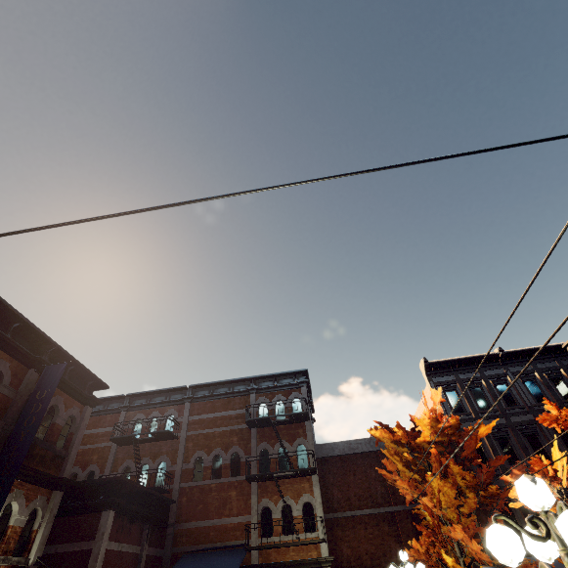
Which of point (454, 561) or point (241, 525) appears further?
point (241, 525)

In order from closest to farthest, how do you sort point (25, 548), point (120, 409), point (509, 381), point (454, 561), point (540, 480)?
point (540, 480)
point (454, 561)
point (25, 548)
point (120, 409)
point (509, 381)

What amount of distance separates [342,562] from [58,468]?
13.3 m

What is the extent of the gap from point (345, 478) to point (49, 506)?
44.6ft

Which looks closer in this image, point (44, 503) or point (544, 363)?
point (44, 503)

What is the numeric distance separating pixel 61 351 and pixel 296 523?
455 inches

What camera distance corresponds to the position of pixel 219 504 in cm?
1523

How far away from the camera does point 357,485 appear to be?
56.0ft

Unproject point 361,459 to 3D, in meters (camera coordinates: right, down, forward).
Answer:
(4.34, 9.95, 17.87)

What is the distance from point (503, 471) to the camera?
17310 mm

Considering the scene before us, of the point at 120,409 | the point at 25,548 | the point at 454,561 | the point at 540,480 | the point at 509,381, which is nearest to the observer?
the point at 540,480

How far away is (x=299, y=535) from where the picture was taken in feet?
45.9

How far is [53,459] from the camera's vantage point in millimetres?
10481

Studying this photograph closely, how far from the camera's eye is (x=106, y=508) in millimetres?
11219

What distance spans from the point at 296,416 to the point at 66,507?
10.1 meters

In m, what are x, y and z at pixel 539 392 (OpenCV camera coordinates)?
(16.01, 6.84, 19.96)

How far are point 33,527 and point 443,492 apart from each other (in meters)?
12.5

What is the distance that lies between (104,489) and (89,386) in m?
3.81

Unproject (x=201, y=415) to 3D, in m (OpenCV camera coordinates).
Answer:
(-4.81, 7.71, 18.30)

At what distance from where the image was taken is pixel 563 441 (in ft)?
59.2

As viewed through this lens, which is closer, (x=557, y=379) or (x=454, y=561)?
(x=454, y=561)

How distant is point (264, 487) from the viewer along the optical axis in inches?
609

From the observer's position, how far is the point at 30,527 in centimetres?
955
